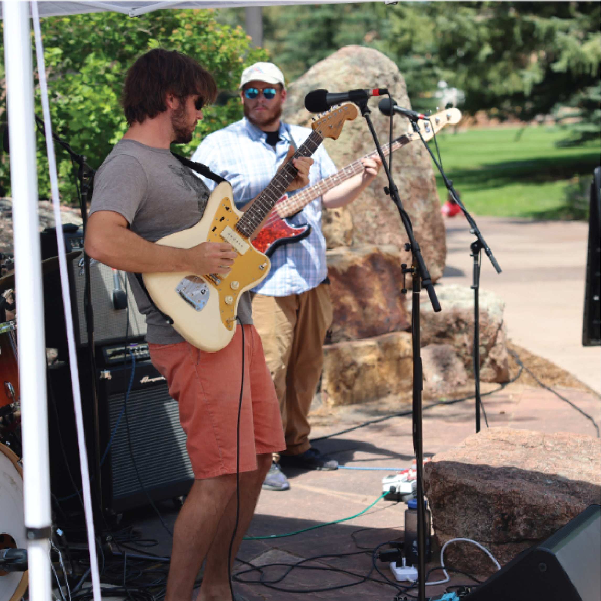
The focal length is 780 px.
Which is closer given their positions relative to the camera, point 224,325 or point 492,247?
point 224,325

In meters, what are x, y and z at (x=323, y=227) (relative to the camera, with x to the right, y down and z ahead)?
(0.17, -0.55, 5.85)

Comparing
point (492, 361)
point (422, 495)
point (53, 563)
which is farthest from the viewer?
point (492, 361)

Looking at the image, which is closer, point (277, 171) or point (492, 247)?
point (277, 171)

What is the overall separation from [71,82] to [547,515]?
424 centimetres

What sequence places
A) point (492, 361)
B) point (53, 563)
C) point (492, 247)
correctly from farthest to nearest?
1. point (492, 247)
2. point (492, 361)
3. point (53, 563)

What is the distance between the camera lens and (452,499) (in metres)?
3.06

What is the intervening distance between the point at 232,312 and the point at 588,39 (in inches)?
737

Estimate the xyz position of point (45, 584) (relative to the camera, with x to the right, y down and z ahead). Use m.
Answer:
(-0.52, 0.58, 1.59)

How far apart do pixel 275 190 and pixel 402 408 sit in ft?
9.72

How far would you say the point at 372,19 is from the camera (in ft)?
101

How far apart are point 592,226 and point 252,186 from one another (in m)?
1.68

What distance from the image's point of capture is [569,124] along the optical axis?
23594 mm

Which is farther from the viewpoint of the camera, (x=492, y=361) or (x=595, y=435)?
(x=492, y=361)

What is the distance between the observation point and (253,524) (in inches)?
141

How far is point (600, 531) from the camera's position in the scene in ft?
7.91

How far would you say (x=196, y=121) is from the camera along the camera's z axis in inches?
101

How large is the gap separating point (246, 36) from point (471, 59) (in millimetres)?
16657

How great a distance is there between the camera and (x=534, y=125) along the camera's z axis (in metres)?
55.1

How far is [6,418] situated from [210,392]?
877 millimetres

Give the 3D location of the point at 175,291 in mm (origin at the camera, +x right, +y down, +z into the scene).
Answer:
(-392, -28, 2449)

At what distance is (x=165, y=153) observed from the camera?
8.16 ft

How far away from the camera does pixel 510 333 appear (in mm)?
7238
